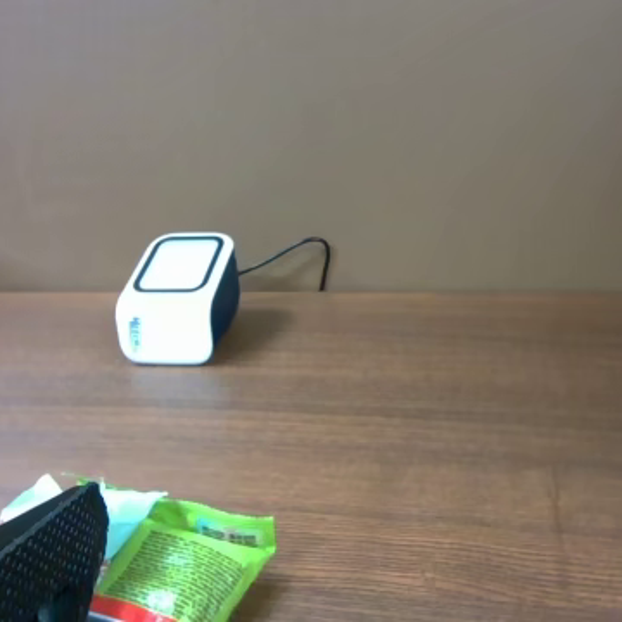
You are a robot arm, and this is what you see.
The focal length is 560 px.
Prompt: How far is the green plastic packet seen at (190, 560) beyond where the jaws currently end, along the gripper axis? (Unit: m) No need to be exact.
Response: 0.12 metres

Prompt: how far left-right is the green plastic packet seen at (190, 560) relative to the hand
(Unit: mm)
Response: left: 88 millimetres

